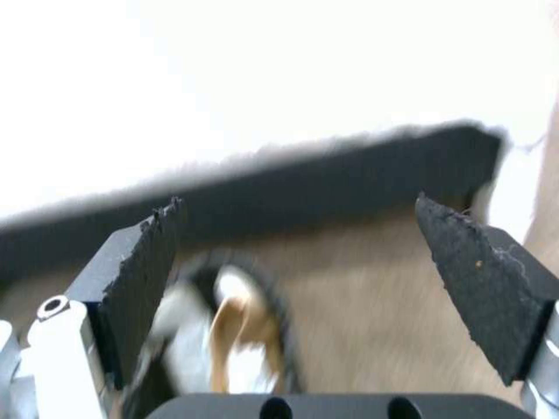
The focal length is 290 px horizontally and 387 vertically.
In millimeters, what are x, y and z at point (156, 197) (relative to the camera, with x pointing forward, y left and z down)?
(738, 316, -20)

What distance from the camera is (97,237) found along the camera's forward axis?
32.32 inches

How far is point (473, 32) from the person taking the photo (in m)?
0.494

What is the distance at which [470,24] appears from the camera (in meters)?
0.492

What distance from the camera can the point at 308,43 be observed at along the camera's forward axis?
0.533 m

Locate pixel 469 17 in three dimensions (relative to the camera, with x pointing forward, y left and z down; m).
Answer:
(0.491, -0.343, -0.253)

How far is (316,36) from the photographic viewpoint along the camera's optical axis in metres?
0.531

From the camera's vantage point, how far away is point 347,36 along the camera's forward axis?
0.525 m

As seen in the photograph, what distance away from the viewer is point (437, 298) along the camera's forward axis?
2.302 feet

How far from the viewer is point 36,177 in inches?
28.91

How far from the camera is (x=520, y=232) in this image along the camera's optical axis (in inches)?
25.26

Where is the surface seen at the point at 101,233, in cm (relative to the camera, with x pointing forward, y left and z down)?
(81.1, 50.8, 5.7)
